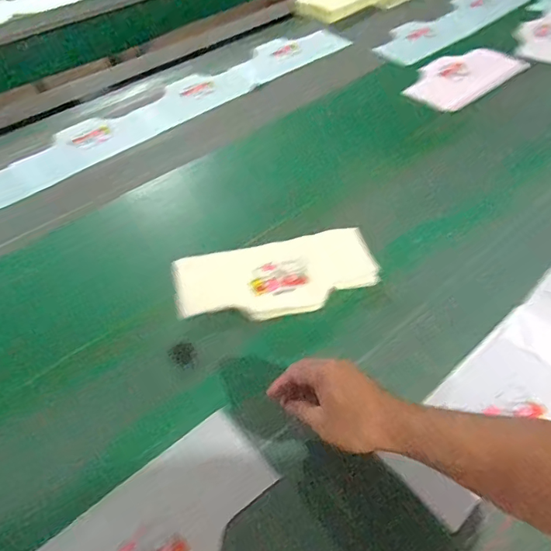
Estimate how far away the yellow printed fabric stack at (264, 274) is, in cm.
71.2
